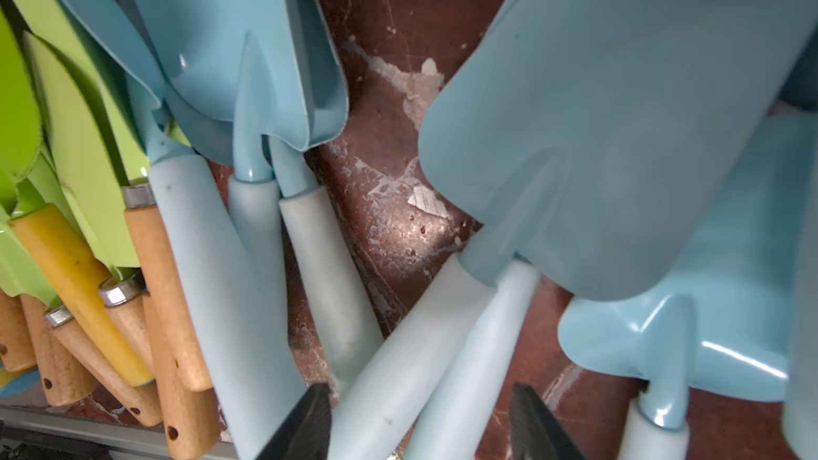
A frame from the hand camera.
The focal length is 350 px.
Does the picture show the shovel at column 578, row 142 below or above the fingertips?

above

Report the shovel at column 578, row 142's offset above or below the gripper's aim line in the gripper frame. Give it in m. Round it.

up 0.06 meters

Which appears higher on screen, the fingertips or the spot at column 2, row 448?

the fingertips

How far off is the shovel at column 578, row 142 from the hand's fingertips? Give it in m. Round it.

0.08 meters

